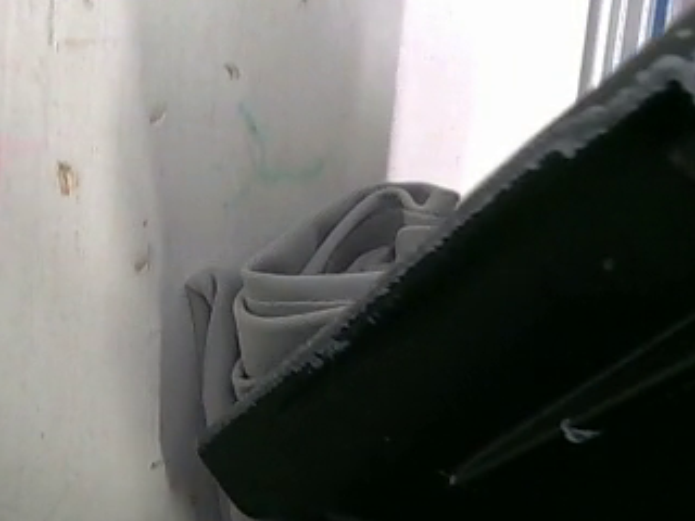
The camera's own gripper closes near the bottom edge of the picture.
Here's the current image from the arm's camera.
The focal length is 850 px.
How long is a straight line from the fingertips to the grey cloth at x=259, y=311? No need to be exact.
48 mm.

